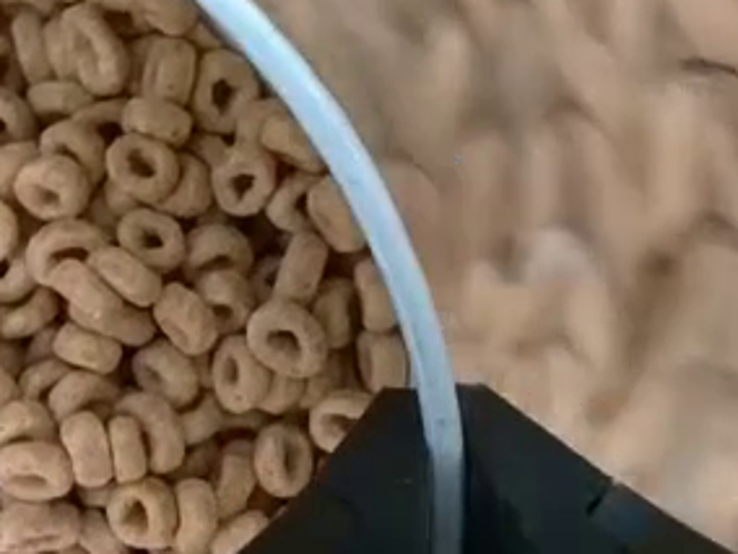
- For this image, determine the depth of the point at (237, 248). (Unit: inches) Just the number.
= 5.5
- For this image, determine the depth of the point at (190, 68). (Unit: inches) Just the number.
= 5.3
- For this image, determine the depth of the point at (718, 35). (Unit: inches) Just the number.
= 6.0
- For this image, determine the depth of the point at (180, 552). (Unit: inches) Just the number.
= 5.4
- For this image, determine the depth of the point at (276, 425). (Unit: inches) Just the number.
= 5.4
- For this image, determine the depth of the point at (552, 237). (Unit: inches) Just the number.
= 6.6
